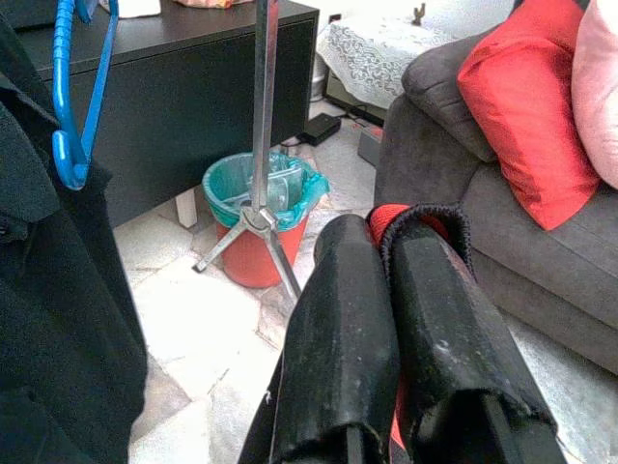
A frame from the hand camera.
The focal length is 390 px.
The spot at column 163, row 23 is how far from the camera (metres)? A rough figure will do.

0.78

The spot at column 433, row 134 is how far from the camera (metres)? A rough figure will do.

0.81

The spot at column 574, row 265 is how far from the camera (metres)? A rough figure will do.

0.72

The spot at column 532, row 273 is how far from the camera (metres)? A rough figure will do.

0.78

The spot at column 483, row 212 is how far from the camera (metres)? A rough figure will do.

0.79

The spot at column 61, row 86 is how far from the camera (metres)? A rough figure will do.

0.20

